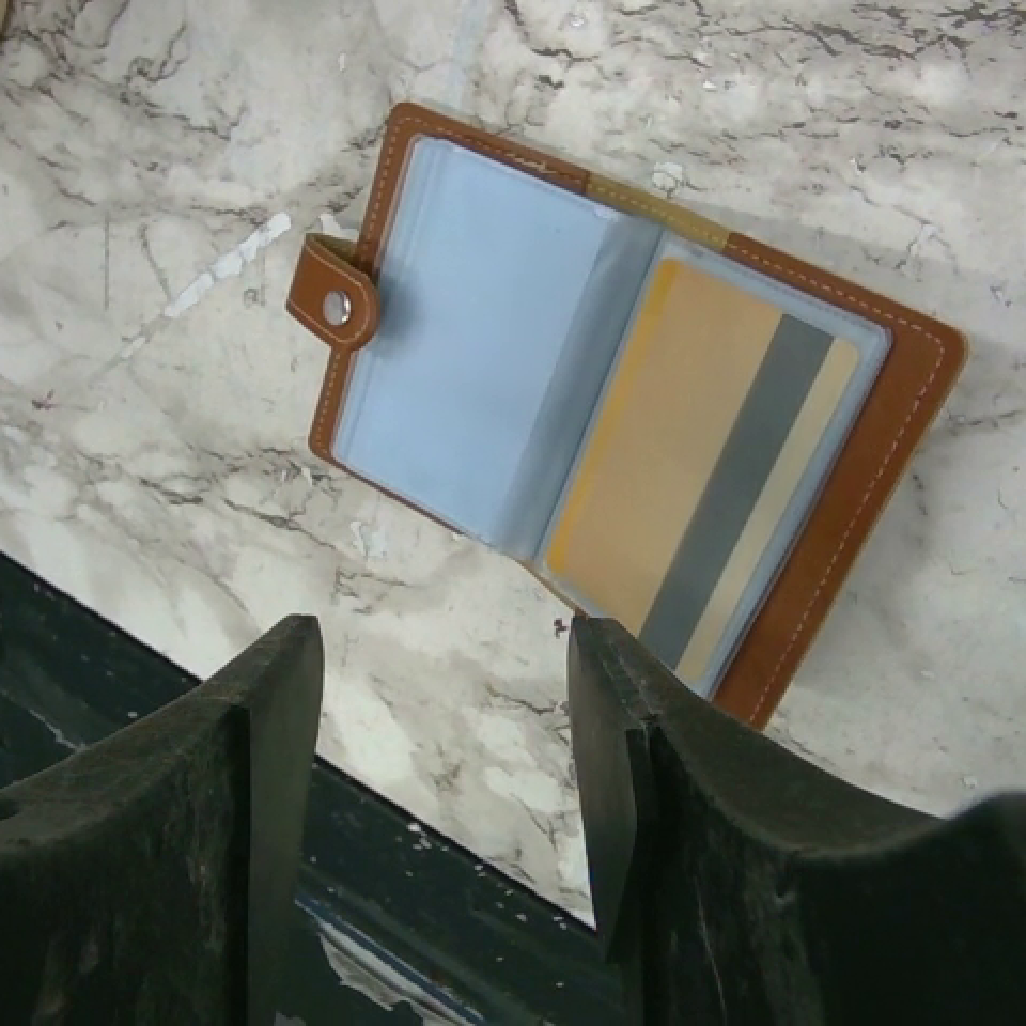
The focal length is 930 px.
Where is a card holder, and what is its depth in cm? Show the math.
Pixel: (644, 400)
Edges: (500, 548), (685, 211)
Span in pixels = sqrt((685 - 500)**2 + (548 - 211)**2) = 384 px
Real span ~ 9.7 cm
Distance from the camera = focal length * real span / span in pixels = 930 * 9.7 / 384 = 23.5 cm
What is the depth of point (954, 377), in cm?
17.4
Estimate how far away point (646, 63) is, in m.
0.21
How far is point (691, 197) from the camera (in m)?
0.22
